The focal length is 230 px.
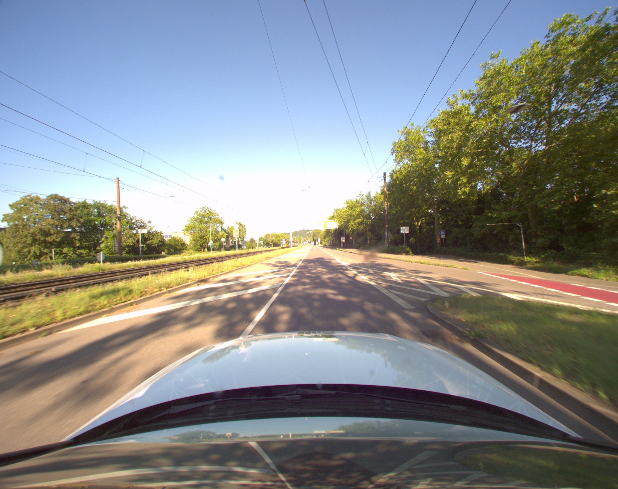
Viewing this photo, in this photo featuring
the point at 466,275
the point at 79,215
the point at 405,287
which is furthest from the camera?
the point at 79,215

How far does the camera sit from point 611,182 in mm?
12310

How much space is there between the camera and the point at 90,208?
148 ft

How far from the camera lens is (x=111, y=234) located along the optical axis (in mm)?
44196

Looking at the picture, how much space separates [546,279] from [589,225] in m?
9.46

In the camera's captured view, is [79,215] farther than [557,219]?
Yes

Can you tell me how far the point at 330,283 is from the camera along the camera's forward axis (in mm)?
8784

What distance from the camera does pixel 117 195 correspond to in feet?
107

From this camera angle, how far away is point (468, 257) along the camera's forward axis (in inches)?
843

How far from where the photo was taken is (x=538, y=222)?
1678 cm

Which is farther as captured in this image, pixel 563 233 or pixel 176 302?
pixel 563 233

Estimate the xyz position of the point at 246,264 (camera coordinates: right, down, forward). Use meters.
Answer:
(-4.68, 1.46, 16.17)

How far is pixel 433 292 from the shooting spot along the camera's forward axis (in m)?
7.26

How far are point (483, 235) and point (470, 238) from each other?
7.21 ft

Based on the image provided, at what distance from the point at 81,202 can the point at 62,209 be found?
11.6ft

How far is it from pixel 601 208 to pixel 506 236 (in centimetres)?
679

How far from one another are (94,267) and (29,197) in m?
41.3

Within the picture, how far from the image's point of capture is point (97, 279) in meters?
11.4

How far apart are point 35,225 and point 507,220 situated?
6015cm

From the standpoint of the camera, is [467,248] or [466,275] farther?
[467,248]

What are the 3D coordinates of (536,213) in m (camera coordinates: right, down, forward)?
(16.88, -2.23, 17.48)

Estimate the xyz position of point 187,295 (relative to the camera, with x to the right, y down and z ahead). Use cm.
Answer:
(-395, 162, 725)

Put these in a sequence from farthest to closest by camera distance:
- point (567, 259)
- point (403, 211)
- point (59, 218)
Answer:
point (59, 218) → point (403, 211) → point (567, 259)
